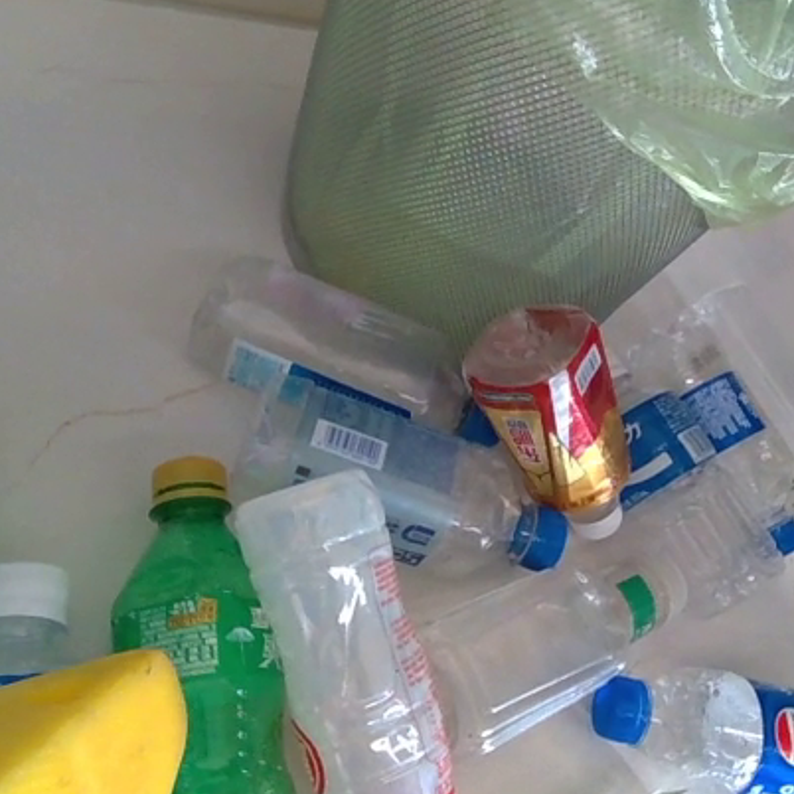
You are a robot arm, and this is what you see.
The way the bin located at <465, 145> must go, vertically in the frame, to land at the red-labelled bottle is down.
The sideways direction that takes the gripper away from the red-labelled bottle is left.
